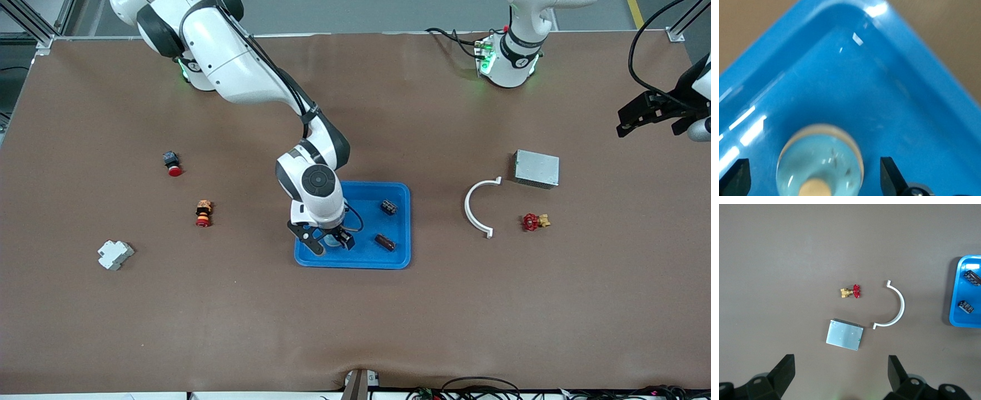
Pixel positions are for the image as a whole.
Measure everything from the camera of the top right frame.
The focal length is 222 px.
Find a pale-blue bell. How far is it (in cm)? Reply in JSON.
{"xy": [819, 172], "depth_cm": 13.9}
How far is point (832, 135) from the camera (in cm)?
15.3
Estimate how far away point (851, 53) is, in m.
0.17
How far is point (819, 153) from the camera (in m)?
0.14
